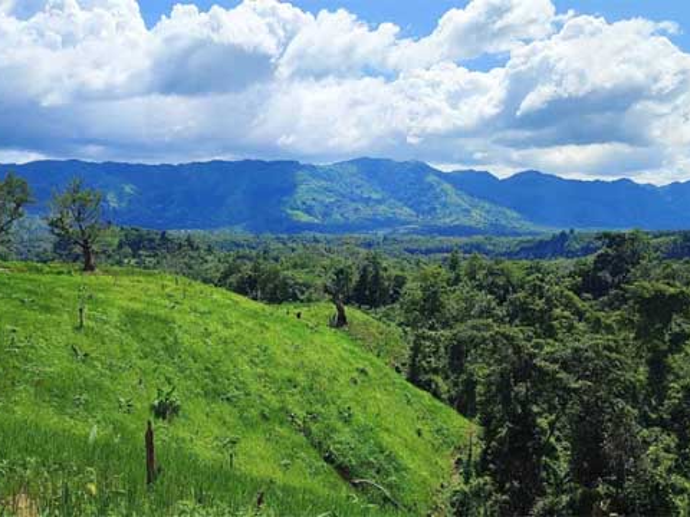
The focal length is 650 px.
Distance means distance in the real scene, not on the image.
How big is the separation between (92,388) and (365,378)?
2723 cm

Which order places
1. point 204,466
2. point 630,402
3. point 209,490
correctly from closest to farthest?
point 209,490 < point 204,466 < point 630,402

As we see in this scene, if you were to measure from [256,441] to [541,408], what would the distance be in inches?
768

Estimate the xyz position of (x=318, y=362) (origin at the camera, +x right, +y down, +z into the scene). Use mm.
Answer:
(-2271, 8763, 54905)

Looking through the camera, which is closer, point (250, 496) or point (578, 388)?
point (250, 496)

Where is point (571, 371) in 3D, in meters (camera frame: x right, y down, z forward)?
(14.82, 7.42, 44.01)

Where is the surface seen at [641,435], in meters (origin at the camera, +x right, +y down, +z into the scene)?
(19.00, 11.41, 43.31)

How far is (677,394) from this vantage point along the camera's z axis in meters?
55.0

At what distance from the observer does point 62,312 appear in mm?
44022

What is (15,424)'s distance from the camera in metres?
16.3

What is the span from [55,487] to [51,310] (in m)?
36.0

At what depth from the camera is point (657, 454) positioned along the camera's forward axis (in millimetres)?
40860

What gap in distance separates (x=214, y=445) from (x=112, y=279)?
28990 mm

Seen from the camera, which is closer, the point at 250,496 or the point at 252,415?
the point at 250,496

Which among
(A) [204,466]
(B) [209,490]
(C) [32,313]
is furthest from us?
(C) [32,313]

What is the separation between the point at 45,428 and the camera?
54.1ft

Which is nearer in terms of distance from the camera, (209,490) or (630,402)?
(209,490)

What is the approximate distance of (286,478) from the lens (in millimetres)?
35897

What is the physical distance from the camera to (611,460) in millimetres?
41163

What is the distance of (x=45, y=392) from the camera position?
112ft

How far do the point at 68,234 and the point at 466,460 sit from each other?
43.5 meters

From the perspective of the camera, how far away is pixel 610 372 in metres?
43.2

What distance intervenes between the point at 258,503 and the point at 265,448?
27.8 metres
